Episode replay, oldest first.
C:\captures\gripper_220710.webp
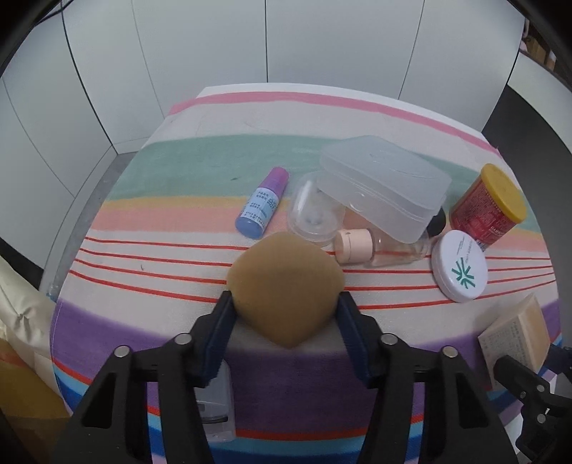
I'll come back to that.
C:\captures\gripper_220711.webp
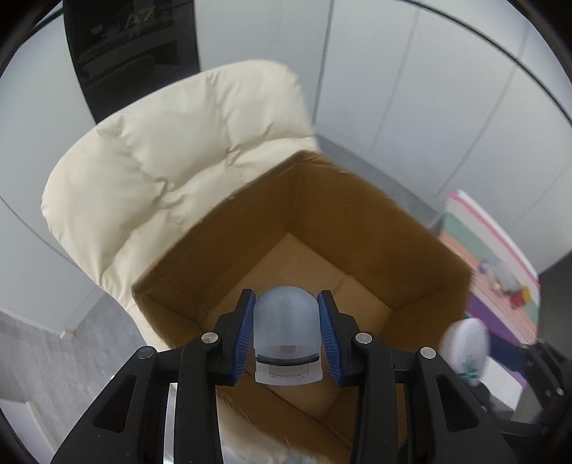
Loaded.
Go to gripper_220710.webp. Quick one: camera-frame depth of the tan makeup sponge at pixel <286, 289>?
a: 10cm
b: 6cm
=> a
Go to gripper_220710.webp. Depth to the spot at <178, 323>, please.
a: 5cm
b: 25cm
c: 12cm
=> c
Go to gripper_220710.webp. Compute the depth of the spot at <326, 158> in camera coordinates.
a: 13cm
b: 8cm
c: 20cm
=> a
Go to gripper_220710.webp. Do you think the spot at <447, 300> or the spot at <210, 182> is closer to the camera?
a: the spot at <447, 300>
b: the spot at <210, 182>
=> a
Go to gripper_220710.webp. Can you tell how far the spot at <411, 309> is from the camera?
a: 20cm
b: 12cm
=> b
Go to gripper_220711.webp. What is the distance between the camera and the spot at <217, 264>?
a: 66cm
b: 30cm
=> b
